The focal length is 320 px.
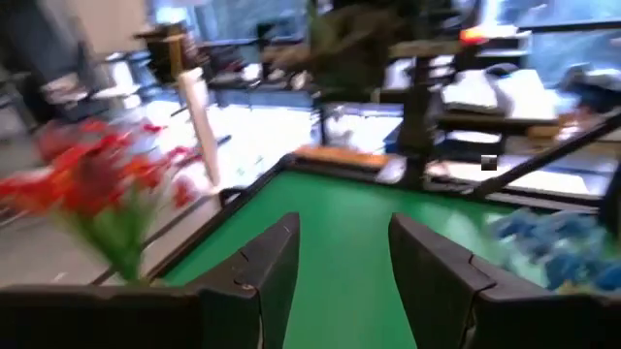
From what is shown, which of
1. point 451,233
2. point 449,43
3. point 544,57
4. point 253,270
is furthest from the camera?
point 544,57

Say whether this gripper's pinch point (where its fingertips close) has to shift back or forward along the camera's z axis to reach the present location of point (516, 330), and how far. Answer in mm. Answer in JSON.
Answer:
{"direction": "back", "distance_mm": 63}

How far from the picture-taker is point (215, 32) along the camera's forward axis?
3839 mm

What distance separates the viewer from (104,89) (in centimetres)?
331.9

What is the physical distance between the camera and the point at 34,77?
2934 mm

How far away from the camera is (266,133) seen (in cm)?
352.2

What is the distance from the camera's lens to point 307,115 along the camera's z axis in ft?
12.63

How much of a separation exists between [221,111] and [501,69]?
3513 mm

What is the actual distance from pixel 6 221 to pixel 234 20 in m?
2.92

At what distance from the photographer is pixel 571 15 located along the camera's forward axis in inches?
102.43

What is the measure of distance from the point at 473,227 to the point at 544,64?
307.2 centimetres

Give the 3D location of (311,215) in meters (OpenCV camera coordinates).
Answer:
(-0.003, 0.084, 0.695)

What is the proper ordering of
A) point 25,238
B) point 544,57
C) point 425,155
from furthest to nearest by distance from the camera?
point 544,57 → point 25,238 → point 425,155

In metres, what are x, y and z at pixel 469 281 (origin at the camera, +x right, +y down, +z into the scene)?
(0.031, 0.021, 0.062)

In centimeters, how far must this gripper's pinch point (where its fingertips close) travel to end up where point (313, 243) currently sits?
51.8

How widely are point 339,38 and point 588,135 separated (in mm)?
533

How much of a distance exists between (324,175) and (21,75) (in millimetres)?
3535

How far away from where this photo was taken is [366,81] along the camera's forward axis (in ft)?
0.82

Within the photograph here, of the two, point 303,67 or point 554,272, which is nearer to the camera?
point 303,67

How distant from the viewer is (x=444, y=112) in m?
1.00

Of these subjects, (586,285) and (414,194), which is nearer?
(586,285)

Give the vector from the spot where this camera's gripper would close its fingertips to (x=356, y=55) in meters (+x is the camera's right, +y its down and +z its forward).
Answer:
(0.023, -0.113, 0.132)

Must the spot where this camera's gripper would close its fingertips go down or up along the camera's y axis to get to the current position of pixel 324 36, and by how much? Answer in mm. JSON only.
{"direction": "up", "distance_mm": 134}

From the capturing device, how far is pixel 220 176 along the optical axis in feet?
8.36

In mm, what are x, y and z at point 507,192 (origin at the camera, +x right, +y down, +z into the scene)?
(418, 32, 670)

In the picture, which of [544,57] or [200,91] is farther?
[544,57]

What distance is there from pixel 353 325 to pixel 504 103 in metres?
0.87
